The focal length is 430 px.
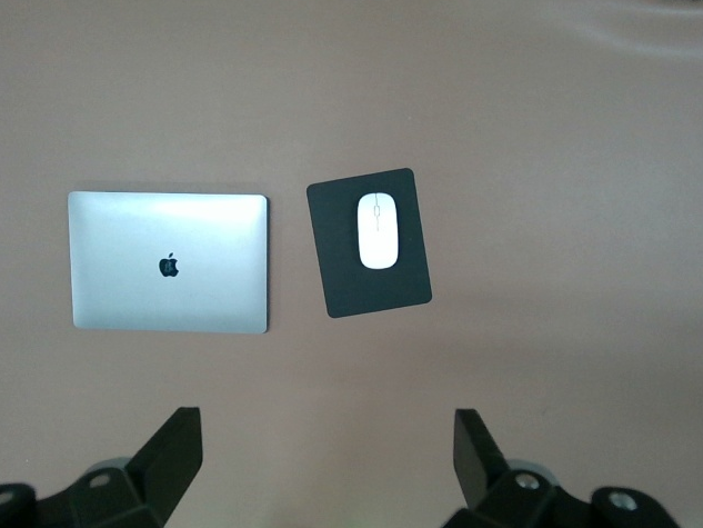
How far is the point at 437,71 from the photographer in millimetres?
640

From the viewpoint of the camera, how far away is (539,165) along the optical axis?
64.9 cm

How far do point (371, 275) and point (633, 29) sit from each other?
0.532 meters

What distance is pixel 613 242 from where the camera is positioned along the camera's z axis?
657 millimetres

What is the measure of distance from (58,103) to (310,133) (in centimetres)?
38.3

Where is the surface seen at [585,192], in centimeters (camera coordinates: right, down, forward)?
(35.8, -10.8, 65.2)

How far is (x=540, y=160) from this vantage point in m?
0.649

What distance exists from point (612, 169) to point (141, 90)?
2.368ft

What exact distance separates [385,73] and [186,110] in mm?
305

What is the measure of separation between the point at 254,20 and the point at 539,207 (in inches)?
20.05

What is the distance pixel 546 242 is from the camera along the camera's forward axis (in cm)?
65.8

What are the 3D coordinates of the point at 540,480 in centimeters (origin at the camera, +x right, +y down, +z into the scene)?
(4.6, 5.3, 10.3)

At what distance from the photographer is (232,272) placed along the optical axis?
2.161 ft

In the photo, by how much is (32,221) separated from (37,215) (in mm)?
13

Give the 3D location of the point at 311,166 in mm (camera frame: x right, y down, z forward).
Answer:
(-60, -147, 653)

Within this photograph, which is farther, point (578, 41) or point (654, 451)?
point (654, 451)

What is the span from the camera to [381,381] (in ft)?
2.224

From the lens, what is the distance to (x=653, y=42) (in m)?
0.634

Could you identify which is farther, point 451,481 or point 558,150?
point 451,481

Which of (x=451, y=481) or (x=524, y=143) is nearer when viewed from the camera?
(x=524, y=143)

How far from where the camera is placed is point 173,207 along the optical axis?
2.138 feet
